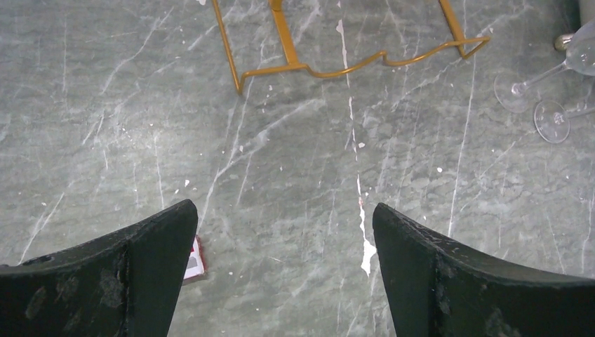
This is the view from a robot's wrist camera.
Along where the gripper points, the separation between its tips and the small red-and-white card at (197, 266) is 2.6 centimeters.
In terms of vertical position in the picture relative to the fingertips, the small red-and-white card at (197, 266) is further down.
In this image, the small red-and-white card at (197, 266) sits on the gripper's left.
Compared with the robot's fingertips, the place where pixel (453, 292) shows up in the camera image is lower.
